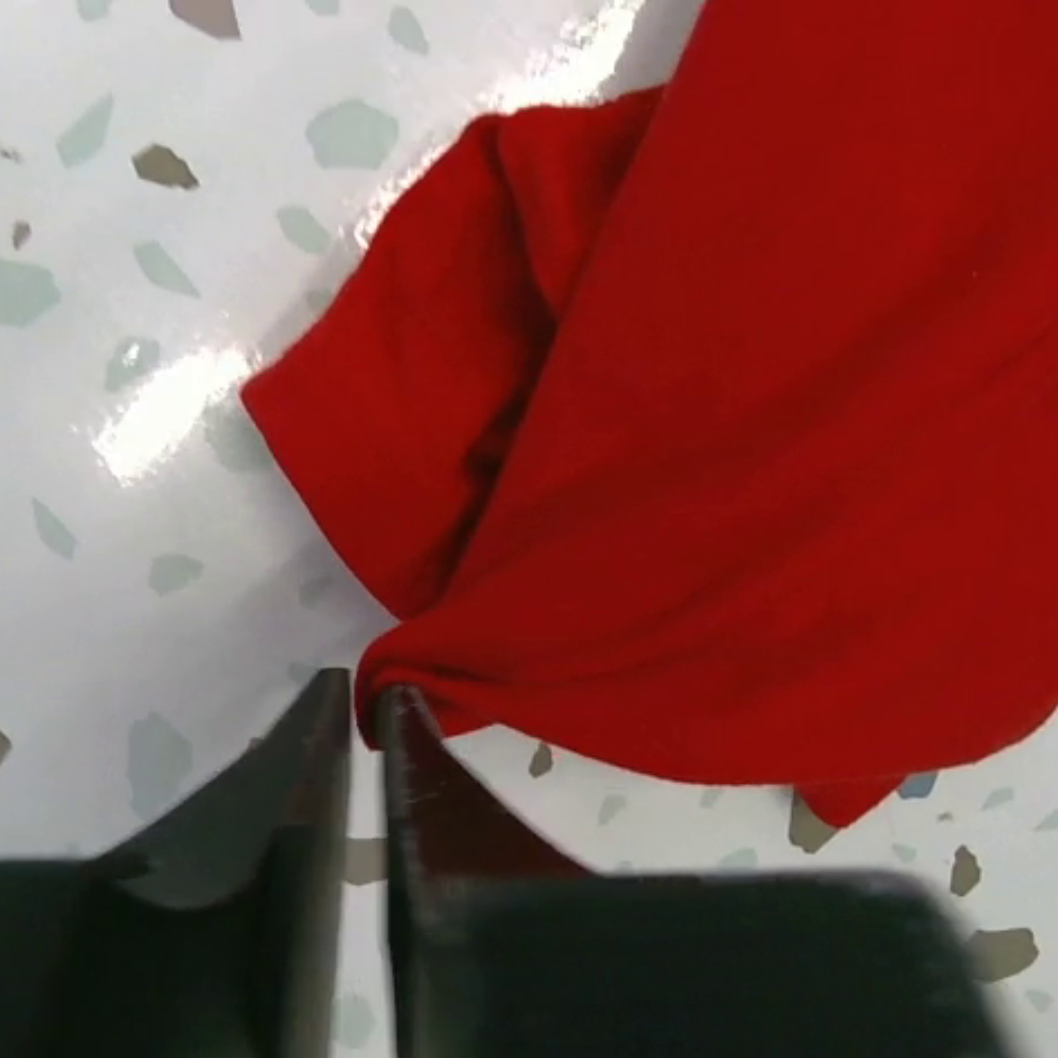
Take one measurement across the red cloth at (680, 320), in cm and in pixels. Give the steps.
Real span ≈ 13.5 cm
Opposite edges: (680, 68), (680, 778)
Apparent span = 778 - 68 = 710 px
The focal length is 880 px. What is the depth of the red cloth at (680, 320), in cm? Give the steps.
Depth = focal length · real span / apparent span = 880 · 13.5 / 710 = 16.7 cm
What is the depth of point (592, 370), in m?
0.156
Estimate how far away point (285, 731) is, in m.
0.112
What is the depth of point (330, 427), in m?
0.165
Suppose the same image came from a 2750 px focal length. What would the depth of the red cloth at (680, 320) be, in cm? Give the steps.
Depth = focal length · real span / apparent span = 2750 · 13.5 / 710 = 52.3 cm
